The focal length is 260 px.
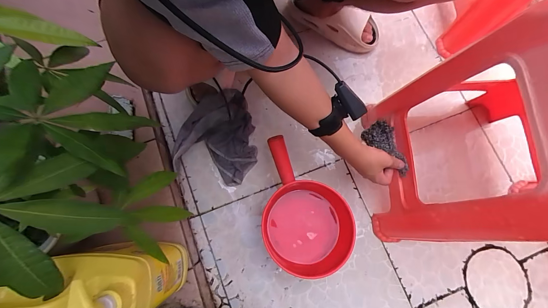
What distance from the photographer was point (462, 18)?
0.669 meters

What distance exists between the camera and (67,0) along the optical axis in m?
0.687

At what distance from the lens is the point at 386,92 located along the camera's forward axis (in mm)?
723

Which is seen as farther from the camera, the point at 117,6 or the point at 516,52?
the point at 516,52

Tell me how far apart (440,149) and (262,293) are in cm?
59.2

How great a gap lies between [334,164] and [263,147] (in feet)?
0.626

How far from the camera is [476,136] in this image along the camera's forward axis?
711mm

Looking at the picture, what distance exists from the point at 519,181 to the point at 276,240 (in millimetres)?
655

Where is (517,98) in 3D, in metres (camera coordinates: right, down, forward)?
(0.569, -0.129, 0.600)

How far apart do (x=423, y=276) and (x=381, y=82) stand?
0.516 m

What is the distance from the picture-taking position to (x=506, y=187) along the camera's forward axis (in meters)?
0.670

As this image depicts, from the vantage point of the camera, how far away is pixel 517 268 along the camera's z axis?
0.633 metres

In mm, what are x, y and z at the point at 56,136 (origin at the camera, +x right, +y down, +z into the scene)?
(-248, -20, 293)

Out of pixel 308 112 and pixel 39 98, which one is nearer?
pixel 39 98

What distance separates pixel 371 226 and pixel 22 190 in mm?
649

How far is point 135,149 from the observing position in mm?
417

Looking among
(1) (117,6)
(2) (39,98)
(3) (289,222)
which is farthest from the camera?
(3) (289,222)

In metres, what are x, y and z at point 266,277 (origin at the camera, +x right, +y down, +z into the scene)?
(-0.019, 0.294, 0.610)

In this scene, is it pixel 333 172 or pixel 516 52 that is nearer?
pixel 516 52

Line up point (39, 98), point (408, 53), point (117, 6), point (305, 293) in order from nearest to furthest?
point (117, 6) → point (39, 98) → point (305, 293) → point (408, 53)

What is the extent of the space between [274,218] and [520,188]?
64.0 centimetres

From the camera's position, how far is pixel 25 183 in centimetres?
26.9

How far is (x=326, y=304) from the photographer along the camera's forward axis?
603 mm
